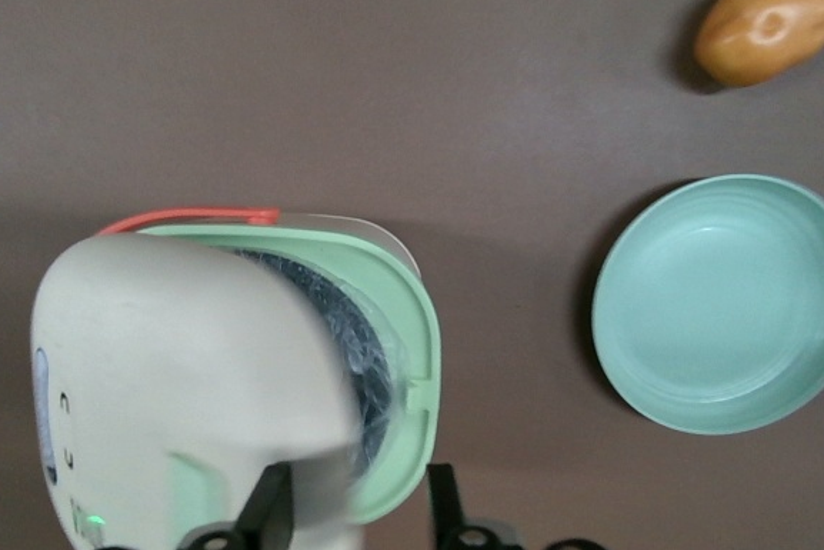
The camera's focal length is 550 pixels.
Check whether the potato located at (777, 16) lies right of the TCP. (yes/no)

Yes.

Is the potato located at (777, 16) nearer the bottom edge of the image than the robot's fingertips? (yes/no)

No.

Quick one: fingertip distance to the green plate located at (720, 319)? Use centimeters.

37 centimeters.

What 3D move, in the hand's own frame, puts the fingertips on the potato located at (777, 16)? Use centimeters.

24 centimeters to the right, then 20 centimeters up, then 21 centimeters forward.

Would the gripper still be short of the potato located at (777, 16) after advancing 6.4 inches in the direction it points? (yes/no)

Yes.

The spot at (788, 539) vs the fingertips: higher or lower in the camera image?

Lower.

